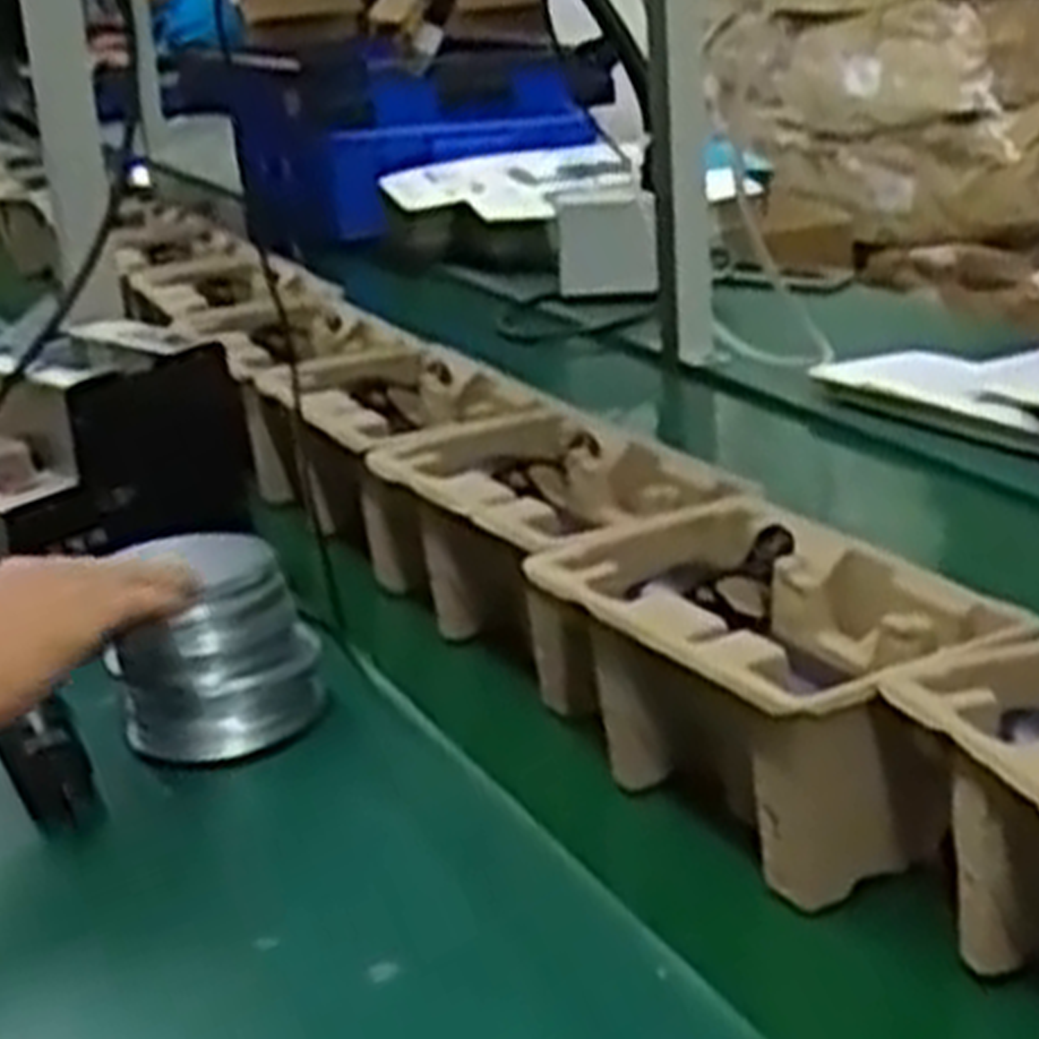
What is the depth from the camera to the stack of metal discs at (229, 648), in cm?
99.0
